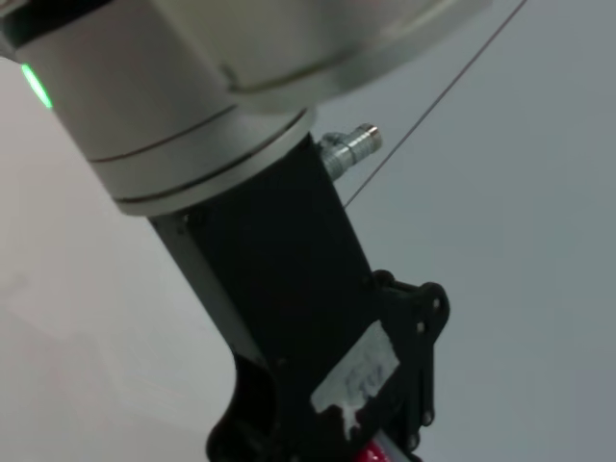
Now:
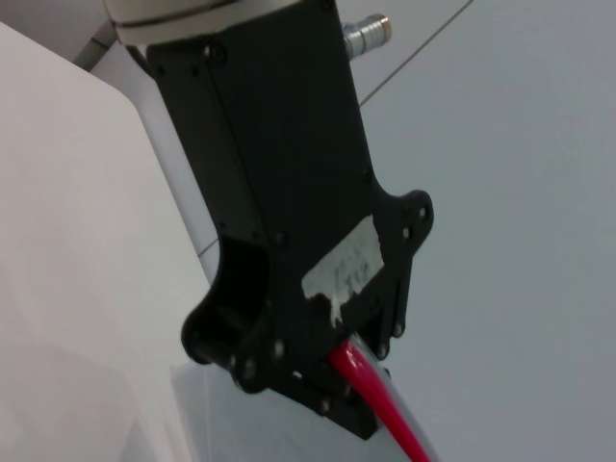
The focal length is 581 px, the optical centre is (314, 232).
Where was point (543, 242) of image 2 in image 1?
out of view
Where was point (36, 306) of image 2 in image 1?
[121, 366]
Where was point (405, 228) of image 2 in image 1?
[419, 322]
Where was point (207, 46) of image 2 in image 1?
[186, 215]
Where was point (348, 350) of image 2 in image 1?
[372, 452]
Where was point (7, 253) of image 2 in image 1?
[92, 318]
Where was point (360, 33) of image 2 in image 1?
[348, 147]
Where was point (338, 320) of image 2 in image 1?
[355, 427]
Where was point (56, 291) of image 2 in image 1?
[139, 348]
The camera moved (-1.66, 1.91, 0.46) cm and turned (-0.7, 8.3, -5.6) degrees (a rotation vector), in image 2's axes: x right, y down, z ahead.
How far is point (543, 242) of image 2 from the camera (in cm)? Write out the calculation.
Match in image 1: out of view, so can't triangulate
Estimated depth ≈ 36.7 cm
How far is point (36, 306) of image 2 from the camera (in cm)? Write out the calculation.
Match in image 1: (121, 366)
Lens distortion: small
With the camera's turn undone = (121, 366) rotated by (0.7, -8.3, 5.6) degrees = (10, 342)
Parallax in y = 342 - 306 = 36 px
Pixels from centre = 342 - 232 = 110 px
Depth = (focal length × move down - pixels from centre × move ahead) / parallax = (581 × 1.91 - 110 × 0.46) / 36 = (1109.71 - 50.6) / 36 = 1059.11 / 36 = 29.4 cm
